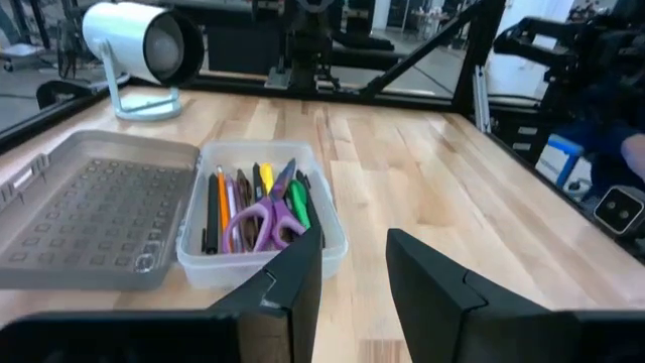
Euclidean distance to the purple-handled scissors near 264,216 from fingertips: 8 inches
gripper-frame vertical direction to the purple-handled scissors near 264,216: down
